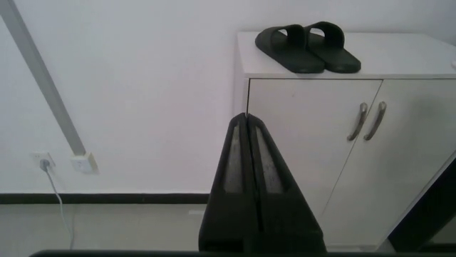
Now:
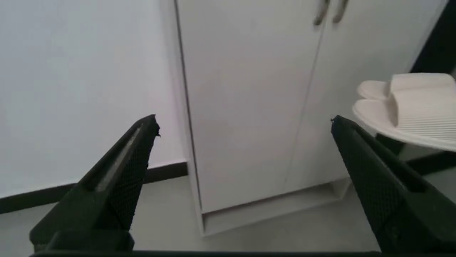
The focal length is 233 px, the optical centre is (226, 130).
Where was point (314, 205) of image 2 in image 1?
out of view
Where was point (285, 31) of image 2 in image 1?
[324, 141]
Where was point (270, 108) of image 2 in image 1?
[303, 183]
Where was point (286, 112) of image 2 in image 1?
[316, 187]
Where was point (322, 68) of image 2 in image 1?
[351, 164]
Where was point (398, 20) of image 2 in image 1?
[425, 140]
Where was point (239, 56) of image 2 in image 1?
[286, 152]
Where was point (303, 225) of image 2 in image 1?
out of view
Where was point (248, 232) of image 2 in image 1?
out of view
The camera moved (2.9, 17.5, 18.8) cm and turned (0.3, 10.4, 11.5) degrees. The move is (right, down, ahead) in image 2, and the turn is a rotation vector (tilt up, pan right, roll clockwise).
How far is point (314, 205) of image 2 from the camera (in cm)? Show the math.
Same point in image 1: out of view, so can't triangulate
Estimated depth ≈ 88.4 cm
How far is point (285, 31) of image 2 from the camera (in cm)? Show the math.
Same point in image 1: (324, 141)
Lens distortion: small
Corrected for the turn = (324, 141) rotated by (-0.3, -10.4, -11.5) degrees = (278, 127)
Shift in y = 127 - 31 = 96 px
Pixels from centre = 127 - 130 = -3 px
Depth = (focal length * move down - pixels from centre * move ahead) / shift = (233 * 17.5 - (-3) * 18.8) / 96 = (4077.5 - (-56.4)) / 96 = 4133.9 / 96 = 43.1 cm
